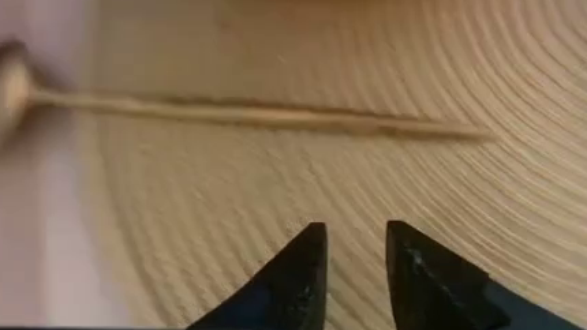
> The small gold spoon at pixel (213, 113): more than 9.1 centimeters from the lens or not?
Yes.
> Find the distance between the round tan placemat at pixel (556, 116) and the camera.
Approximately 13.5 centimeters.
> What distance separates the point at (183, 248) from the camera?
Approximately 13.8 centimeters.
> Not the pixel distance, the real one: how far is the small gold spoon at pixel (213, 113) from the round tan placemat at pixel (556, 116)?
Approximately 10.9 centimeters.
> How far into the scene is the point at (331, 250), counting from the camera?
Approximately 13.2 centimeters.
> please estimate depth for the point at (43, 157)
Approximately 15.1 centimeters.
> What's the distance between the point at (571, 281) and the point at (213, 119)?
Approximately 11.8 centimeters.
